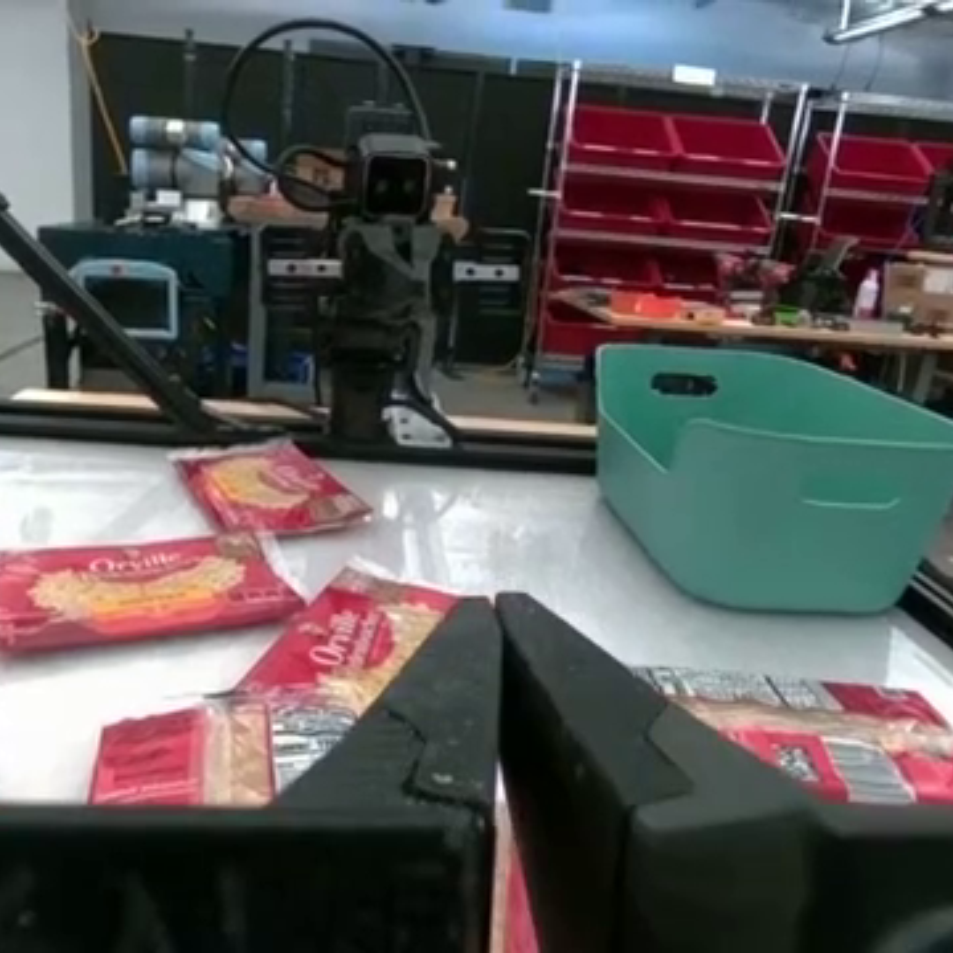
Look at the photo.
As pictured, is the red popcorn bag at pixel (96, 594) to the right or the left of the gripper fingers?
a) left
b) right
a
Tell me if the basket at pixel (779, 472) is on the right or left side of the gripper as shown in the photo.
a) left
b) right
b
With a forward move of 70 centimetres, do the fingertips end up beyond where they'd be level with the red popcorn bag at pixel (96, 594)?
a) Yes
b) No
a
